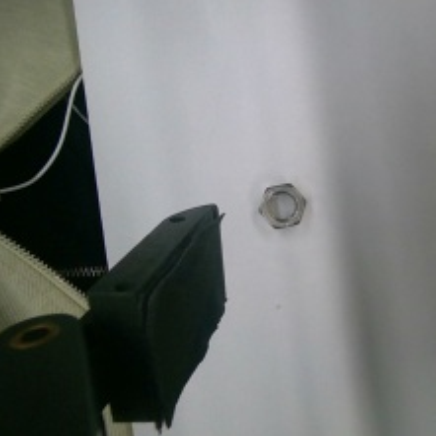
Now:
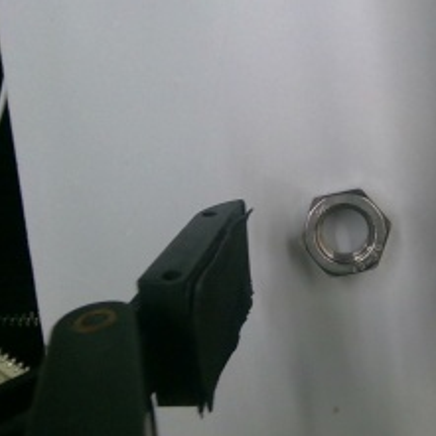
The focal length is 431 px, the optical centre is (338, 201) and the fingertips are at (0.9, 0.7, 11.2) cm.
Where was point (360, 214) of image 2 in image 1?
[289, 196]
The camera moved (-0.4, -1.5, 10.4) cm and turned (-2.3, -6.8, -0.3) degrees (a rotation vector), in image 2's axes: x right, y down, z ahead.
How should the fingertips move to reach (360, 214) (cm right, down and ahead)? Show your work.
In image 1: (289, 196)
Lens distortion: small
Without the rotation = (289, 196) rotated by (2.3, 6.8, 0.3) degrees = (340, 179)
Parallax in y = 179 - 214 = -35 px
Pixels from centre = 179 - 201 = -22 px
Depth = (focal length * move down - pixels from centre * move ahead) / parallax = (431 * (-1.5) - (-22) * 10.4) / (-35) = (-646.5 - (-228.8)) / (-35) = -417.7 / (-35) = 11.9 cm
Right of the camera = (x - centre x) * depth / focal length = (360 - 338) * 11.9 / 431 = 0.6 cm
Down from the camera = (y - centre y) * depth / focal length = (214 - 201) * 11.9 / 431 = 0.4 cm
Offset = (right, down, depth) - fingertips = (0.6, 0.4, 11.9) - (0.9, 0.7, 11.2) = (-0.3, -0.3, 0.7) cm
Between the fingers? maybe
